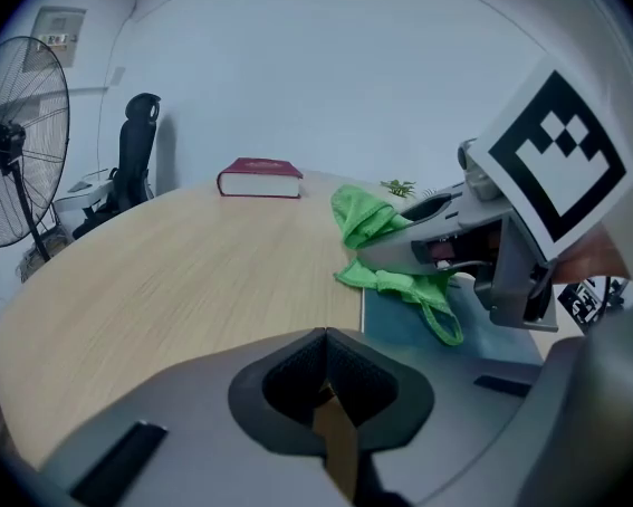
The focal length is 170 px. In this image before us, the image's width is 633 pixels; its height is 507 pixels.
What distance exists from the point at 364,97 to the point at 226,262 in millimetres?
908

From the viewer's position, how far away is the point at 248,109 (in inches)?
27.78

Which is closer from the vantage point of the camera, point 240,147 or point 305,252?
point 305,252

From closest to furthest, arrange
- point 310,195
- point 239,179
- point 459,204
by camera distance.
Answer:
point 459,204 < point 239,179 < point 310,195

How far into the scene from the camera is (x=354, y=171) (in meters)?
0.790

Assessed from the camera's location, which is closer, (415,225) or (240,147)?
(415,225)

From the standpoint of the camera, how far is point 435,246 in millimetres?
87

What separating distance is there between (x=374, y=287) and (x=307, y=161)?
2.777 ft

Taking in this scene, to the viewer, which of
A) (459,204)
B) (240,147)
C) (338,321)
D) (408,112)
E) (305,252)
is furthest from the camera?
(240,147)

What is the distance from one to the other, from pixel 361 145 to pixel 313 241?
74.3 centimetres

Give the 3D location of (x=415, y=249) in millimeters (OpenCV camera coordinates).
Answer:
(63, -2, 98)

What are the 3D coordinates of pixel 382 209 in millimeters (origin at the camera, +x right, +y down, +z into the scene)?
(59, -39, 141)

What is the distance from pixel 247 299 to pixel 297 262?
0.068 metres

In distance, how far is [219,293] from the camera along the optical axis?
0.438 feet

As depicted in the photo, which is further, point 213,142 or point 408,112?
point 213,142

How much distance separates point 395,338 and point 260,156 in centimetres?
101.5

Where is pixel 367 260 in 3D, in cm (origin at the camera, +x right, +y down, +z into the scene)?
(4.7, 0.7, 14.9)

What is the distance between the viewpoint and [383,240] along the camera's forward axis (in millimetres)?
126

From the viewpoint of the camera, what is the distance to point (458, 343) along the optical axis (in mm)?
110

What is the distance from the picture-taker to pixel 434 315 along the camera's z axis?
12.2 cm

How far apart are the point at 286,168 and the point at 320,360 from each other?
426 mm

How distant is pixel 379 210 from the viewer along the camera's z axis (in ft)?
0.462

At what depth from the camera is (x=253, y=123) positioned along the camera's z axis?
744 mm
